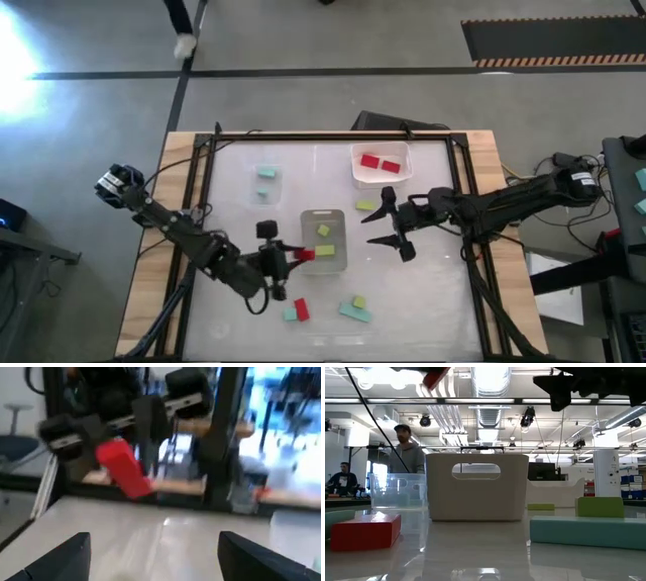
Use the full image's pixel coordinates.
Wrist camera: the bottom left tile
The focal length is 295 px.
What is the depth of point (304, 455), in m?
3.725
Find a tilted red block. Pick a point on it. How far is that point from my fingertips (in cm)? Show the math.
Where the fingertips would meet: pixel (162, 546), depth ≈ 10.9 cm
Tilted red block: pixel (124, 470), depth ≈ 24.9 cm
Ahead = object depth − fingertip depth = 24.9 − 10.9 = 14.0 cm
Right of the fingertips ≈ -1.8 cm
Down from the fingertips ≈ -4.1 cm
Distance = √(ahead² + right² + down²) = √(14.0² + (-1.8)² + (-4.1)²) = 14.7 cm
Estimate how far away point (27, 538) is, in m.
0.543
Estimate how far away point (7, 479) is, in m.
0.757
